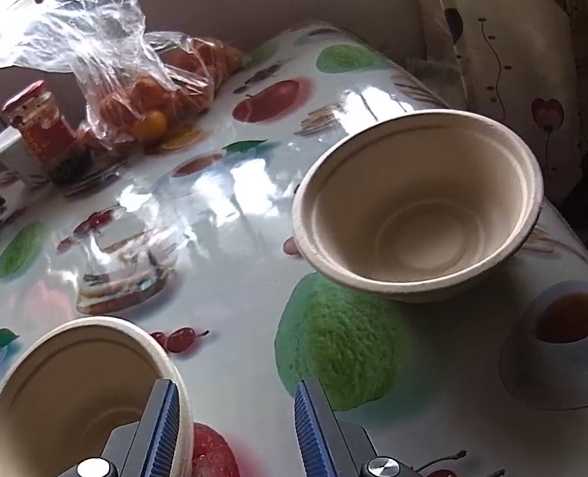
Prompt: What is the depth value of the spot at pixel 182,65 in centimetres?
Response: 46.8

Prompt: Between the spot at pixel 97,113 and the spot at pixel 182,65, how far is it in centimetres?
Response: 12.4

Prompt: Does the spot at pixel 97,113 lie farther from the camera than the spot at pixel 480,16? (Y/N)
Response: Y.

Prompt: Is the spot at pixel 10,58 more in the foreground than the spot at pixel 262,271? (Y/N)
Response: N.

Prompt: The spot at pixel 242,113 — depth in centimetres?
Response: 44.6

